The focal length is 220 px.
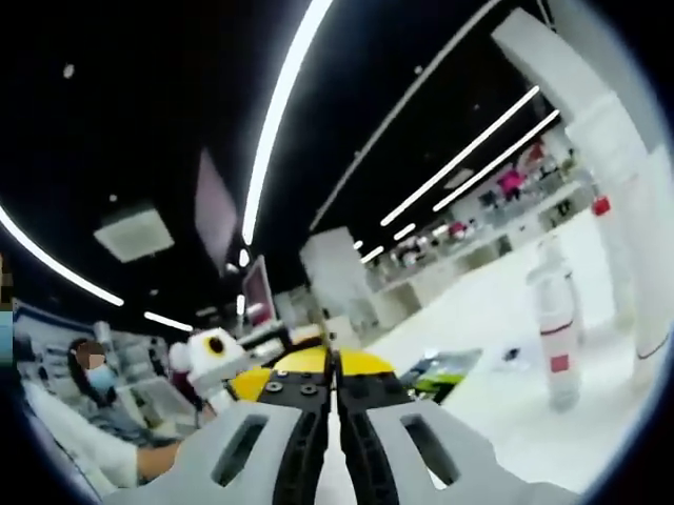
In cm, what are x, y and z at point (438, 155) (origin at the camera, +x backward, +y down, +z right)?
(-386.3, -193.5, 207.3)

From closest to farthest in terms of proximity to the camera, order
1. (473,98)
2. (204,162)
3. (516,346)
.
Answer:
(516,346), (204,162), (473,98)

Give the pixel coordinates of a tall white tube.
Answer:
[632, 225]

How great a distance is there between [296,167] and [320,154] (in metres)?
0.406

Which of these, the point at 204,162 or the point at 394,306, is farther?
the point at 394,306

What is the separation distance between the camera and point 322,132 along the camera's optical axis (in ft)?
8.535

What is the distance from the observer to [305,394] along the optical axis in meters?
0.066

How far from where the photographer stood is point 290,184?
11.084ft

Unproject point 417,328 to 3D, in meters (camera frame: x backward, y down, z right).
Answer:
(-0.578, 0.220, 0.233)

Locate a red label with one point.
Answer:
(559,363)

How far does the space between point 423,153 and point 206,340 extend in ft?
14.407

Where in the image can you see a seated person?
(88, 405)

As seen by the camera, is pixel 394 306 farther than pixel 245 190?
Yes

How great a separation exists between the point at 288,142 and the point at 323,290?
117.01 inches

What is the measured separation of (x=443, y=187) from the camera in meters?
4.794

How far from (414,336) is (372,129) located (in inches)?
115.37

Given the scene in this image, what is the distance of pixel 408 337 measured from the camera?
1.792ft

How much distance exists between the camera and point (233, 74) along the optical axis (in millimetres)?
1380

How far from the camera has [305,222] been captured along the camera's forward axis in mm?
4642

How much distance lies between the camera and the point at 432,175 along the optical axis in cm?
443.9
